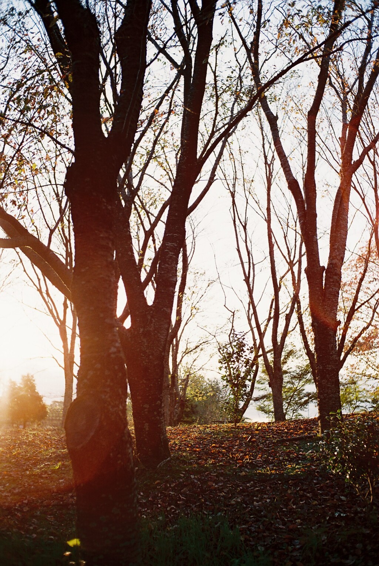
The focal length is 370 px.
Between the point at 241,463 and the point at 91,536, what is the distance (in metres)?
3.88

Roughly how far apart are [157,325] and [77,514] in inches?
139

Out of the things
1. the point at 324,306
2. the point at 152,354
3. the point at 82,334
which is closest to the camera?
the point at 82,334

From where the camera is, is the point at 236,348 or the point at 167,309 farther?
the point at 236,348

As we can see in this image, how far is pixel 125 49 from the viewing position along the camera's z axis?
468cm

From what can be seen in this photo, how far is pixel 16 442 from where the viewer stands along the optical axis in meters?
9.82

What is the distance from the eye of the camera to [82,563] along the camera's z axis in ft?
10.1

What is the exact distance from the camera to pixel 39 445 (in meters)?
9.42

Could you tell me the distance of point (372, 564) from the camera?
3.27 metres

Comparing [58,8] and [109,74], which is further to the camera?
[109,74]

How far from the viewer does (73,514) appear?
5031mm

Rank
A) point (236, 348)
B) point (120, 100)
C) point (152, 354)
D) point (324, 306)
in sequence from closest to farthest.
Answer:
point (120, 100) < point (152, 354) < point (324, 306) < point (236, 348)

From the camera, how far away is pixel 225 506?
4.88 meters

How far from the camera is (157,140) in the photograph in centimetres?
992

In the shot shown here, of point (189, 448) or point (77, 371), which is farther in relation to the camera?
point (189, 448)

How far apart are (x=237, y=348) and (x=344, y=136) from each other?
6.63m

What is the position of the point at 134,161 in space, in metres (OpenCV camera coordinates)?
(-1.66, -3.67, 11.12)

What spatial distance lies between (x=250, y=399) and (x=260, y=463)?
7029 mm

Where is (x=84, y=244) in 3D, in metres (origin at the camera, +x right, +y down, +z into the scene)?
(-1.02, -0.38, 3.60)

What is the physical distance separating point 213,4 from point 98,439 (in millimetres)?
6447

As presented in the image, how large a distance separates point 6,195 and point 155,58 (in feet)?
14.6

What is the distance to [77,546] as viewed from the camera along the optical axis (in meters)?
3.39

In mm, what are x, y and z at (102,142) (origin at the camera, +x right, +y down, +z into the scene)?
(-923, -1486, 3896)
